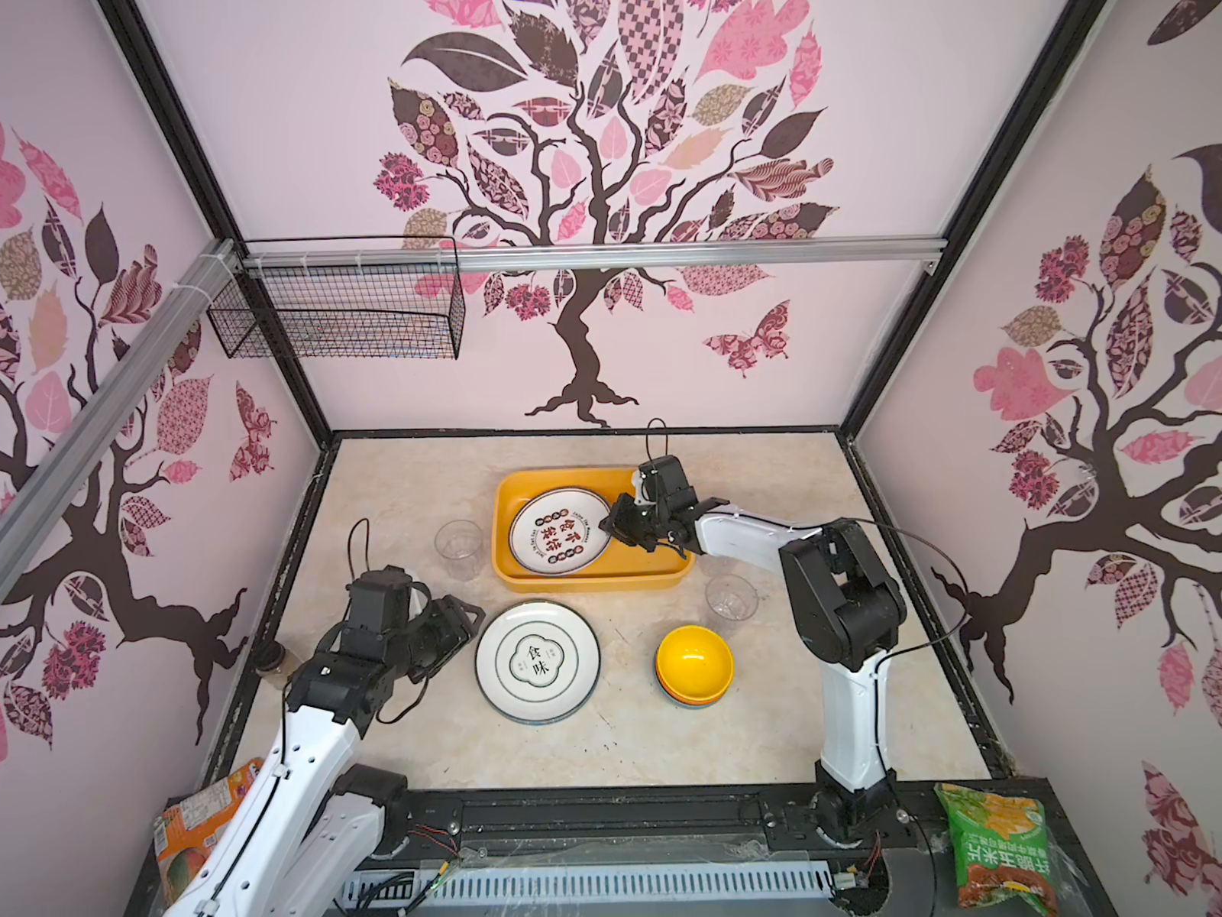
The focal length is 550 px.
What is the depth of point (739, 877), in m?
0.725
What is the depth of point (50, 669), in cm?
61.4
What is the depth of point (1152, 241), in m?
0.632
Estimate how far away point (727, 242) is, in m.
0.950
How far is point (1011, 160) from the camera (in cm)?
81.4
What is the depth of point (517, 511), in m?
1.070
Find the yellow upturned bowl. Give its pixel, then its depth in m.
(694, 666), 0.873 m
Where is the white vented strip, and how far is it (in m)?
(344, 887), 0.721 m
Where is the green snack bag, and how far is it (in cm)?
(1003, 853), 70.2 cm
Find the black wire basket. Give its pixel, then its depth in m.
(262, 313), 0.988 m
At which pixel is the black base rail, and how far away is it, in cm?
(771, 822), 75.5 cm
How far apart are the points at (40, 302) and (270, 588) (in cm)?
60.6
